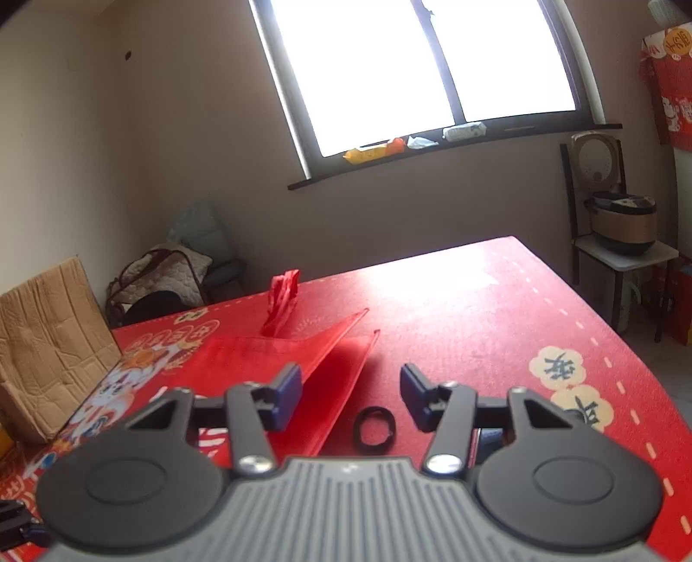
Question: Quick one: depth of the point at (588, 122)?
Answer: 100.2cm

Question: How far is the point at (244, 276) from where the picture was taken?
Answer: 144.1cm

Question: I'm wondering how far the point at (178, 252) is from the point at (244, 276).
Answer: 36.2cm

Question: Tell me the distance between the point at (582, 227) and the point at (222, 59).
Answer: 180.6cm

